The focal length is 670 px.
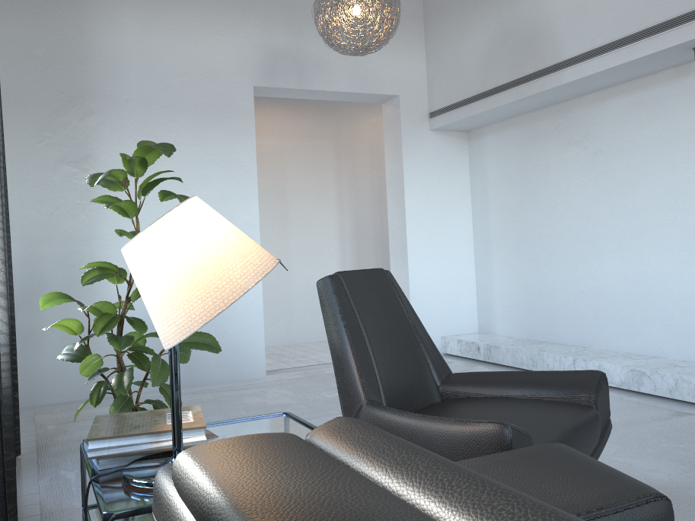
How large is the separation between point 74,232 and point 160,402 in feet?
7.89

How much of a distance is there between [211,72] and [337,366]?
3.33 m

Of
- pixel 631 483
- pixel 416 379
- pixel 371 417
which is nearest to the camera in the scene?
pixel 631 483

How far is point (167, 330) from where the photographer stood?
1420mm

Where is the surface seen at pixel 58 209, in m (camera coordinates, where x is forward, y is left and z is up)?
(4.41, 1.91, 0.34)

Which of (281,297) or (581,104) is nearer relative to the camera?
(581,104)

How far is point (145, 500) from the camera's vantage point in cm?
135

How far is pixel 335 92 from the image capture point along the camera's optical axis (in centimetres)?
533

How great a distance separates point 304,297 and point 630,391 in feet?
11.7

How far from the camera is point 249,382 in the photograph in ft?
15.8

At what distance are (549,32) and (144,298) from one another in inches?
146

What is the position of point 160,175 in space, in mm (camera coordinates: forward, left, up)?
(4698, 1311, 599)

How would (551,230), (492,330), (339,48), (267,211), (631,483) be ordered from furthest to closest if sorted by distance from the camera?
(267,211) → (492,330) → (551,230) → (339,48) → (631,483)

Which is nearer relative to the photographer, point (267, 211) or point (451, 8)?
point (451, 8)

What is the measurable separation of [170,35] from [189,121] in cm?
62

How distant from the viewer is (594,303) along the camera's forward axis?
4648 mm

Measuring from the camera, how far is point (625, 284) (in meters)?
4.41

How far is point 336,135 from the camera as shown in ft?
23.1

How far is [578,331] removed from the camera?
4797 mm

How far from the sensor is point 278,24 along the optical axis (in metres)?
5.09

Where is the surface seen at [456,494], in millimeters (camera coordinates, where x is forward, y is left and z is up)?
(724, -115, -247)

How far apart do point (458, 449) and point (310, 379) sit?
3.17m

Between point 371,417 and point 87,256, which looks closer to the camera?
point 371,417
